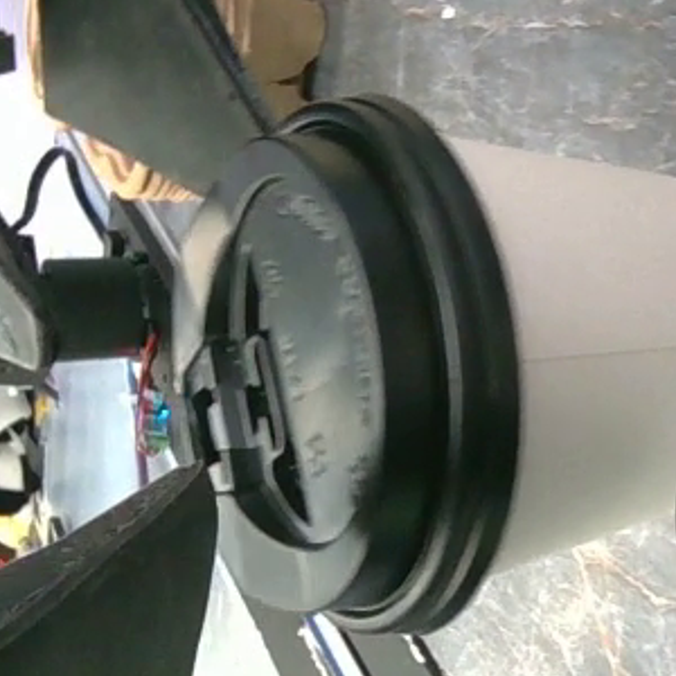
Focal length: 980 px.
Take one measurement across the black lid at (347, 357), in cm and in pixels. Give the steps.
Real span ≈ 7.9 cm
Endpoints: (290, 124), (414, 630)
Apparent span = sqrt((414 - 290)^2 + (630 - 124)^2) = 521 px
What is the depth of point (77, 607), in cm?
9.5
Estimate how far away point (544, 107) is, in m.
0.28
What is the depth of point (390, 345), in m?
0.13
